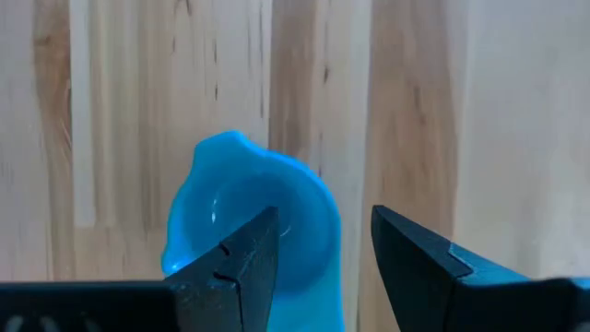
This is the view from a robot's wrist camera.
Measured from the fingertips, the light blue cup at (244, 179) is 3.9 centimetres away.
